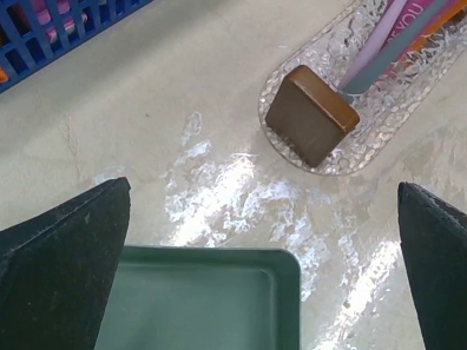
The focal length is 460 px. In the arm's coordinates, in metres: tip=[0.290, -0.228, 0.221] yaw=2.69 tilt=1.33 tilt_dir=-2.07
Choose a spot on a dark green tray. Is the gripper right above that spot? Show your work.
Dark green tray: pixel (199, 322)
Going straight down, the gripper lands at: (216, 284)
Offset right in the picture ~ -0.010 m
Offset up in the picture ~ -0.026 m
Picture right, in the arm's axes = (cos(yaw), sin(yaw)) = (cos(2.69), sin(2.69)) = (-0.900, 0.436)
Picture up, in the arm's axes = (-sin(yaw), cos(yaw)) = (-0.436, -0.900)
Move = offset right * picture right + offset up * picture up = -0.010 * (-0.900, 0.436) + (-0.026) * (-0.436, -0.900) = (0.020, 0.019) m
Goal = tip + move = (0.290, -0.228) + (0.020, 0.019) = (0.310, -0.209) m
Length of the move = sqrt(0.020**2 + 0.019**2) = 0.028 m
Lined up (within 0.02 m)? 0.028 >= 0.02, so no
